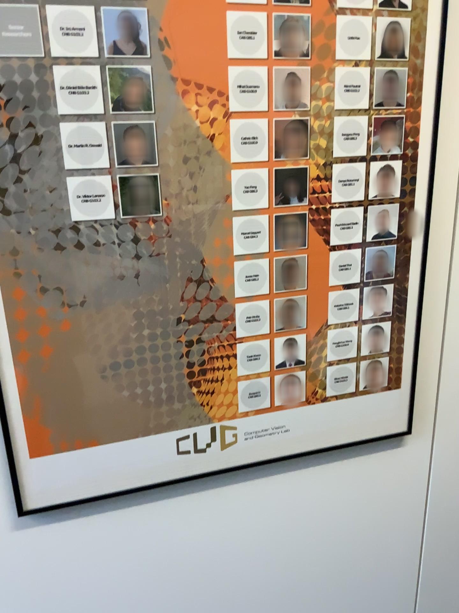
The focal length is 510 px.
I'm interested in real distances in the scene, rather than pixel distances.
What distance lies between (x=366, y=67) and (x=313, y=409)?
73cm

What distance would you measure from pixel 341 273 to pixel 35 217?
2.04 ft

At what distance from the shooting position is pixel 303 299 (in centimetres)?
109

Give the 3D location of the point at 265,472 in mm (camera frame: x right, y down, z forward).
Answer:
(87, 407, 1208)

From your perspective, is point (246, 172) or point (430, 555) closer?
point (246, 172)

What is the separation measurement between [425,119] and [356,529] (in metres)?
1.02

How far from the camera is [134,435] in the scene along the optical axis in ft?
3.47

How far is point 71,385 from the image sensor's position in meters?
0.99

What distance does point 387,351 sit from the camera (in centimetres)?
119

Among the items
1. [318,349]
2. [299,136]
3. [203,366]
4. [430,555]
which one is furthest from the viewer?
[430,555]

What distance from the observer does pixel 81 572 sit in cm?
113

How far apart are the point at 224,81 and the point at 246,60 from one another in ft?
0.18

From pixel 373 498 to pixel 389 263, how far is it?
631mm

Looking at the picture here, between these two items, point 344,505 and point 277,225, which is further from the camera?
point 344,505

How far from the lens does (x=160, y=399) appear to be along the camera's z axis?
3.45 feet

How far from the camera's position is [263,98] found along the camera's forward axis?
94cm

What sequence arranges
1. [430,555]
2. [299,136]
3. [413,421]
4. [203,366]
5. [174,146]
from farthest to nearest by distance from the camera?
[430,555], [413,421], [203,366], [299,136], [174,146]

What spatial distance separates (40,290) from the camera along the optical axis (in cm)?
93

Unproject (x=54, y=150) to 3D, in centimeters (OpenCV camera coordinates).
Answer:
(-30, -25, 87)

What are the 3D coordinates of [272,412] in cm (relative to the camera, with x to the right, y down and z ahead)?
(10, 25, 114)

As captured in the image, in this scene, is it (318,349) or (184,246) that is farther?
(318,349)

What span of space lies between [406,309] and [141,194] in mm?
656

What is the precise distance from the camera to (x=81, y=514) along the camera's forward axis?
3.58 ft
